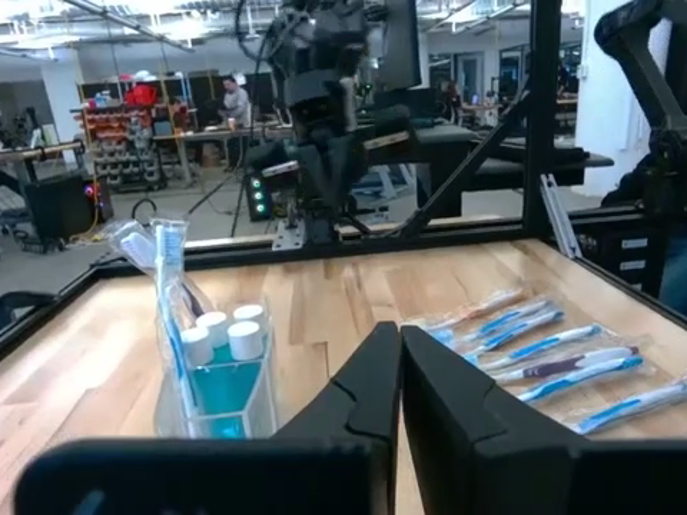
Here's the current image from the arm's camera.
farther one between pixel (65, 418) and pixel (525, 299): Pixel (525, 299)
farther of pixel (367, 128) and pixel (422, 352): Pixel (367, 128)
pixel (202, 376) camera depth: 333mm
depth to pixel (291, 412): 395mm
